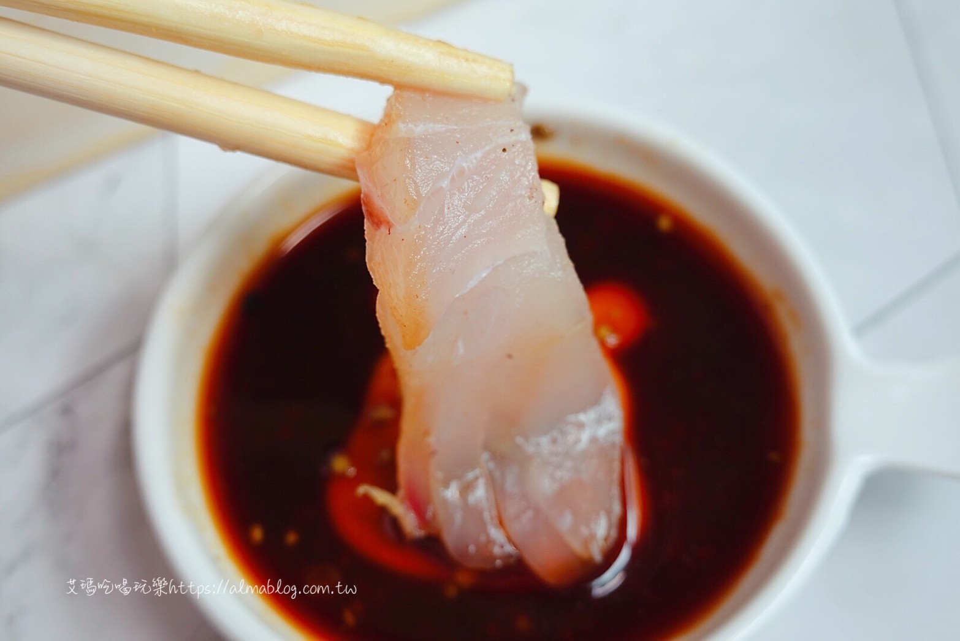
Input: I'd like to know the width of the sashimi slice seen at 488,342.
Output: 2.2 centimeters
